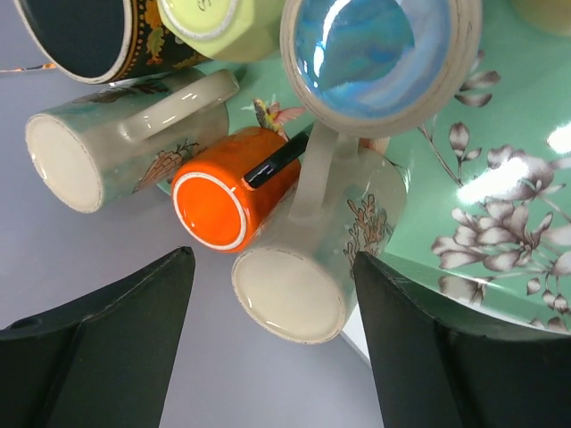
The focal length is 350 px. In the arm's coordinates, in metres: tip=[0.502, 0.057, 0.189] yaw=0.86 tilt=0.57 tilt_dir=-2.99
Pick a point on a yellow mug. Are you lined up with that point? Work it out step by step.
Yellow mug: pixel (227, 30)
Spot straight below the gripper: (370, 148)
Error right in the picture: about -0.054 m
Error up in the picture: about 0.084 m
Picture right, in the arm's axes = (cos(yaw), sin(yaw)) = (cos(0.86), sin(0.86)) = (0.652, 0.758)
Picture up, in the arm's axes = (-sin(yaw), cos(yaw)) = (-0.758, 0.652)
Move = error right * picture right + error up * picture up = -0.054 * (0.652, 0.758) + 0.084 * (-0.758, 0.652) = (-0.099, 0.014) m
Target = tip + move = (0.502, 0.057) + (-0.099, 0.014) = (0.403, 0.071) m
Length of the move = sqrt((-0.099)^2 + 0.014^2) = 0.100 m
Lined up (within 0.02 m)? 0.100 >= 0.02, so no
